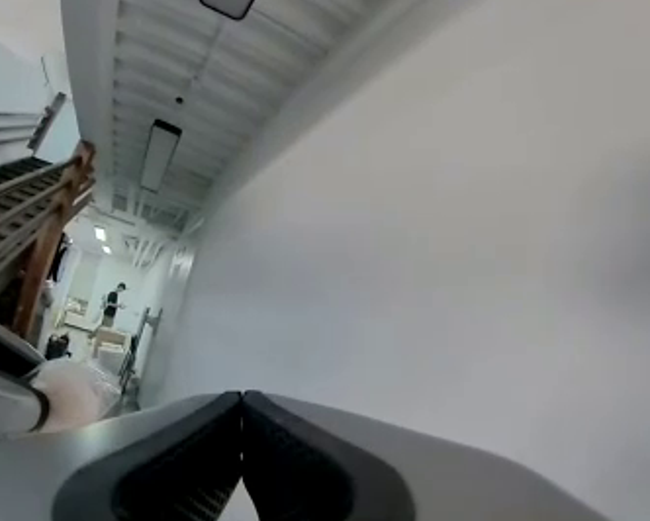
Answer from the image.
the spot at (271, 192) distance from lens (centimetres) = 147.1
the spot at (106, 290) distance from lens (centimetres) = 341.0
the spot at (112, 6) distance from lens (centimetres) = 94.5
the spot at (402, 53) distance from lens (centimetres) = 87.0
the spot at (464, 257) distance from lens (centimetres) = 57.2
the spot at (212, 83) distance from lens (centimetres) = 160.7
